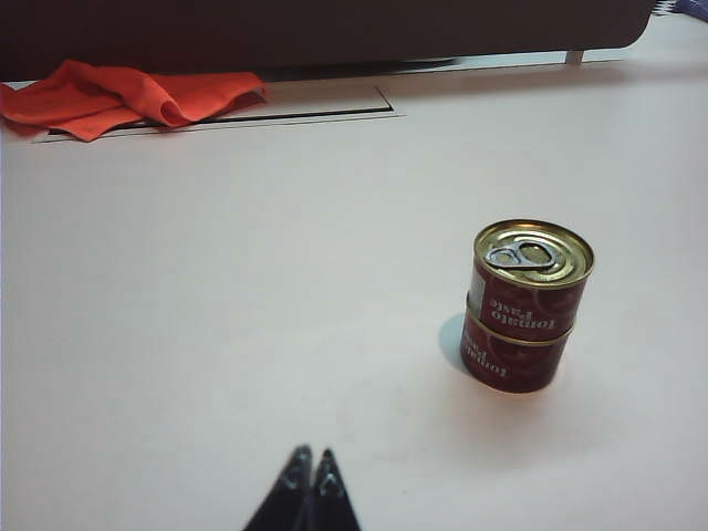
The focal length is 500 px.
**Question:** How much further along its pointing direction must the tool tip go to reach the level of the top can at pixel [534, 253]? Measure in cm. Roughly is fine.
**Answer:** Around 15 centimeters to go.

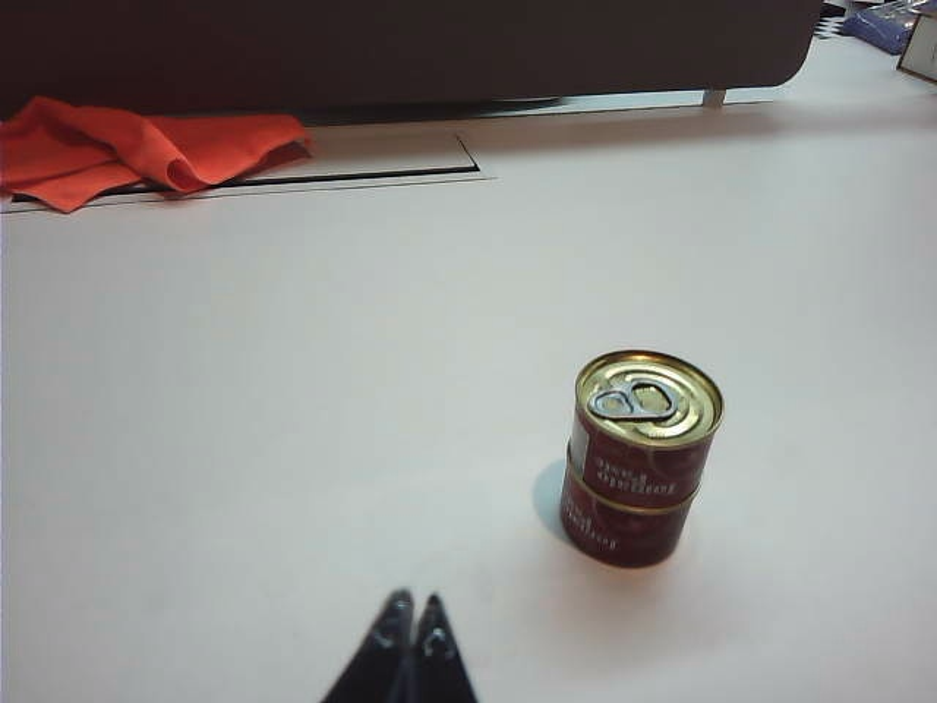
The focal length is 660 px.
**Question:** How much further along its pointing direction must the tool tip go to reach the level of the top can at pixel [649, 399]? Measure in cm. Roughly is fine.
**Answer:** Around 15 centimeters to go.

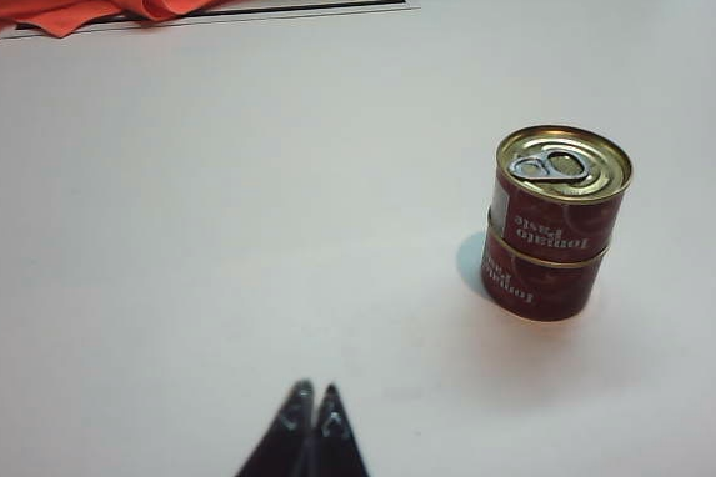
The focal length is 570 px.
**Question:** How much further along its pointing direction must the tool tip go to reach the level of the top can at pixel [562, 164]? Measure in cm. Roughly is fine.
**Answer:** Around 15 centimeters to go.

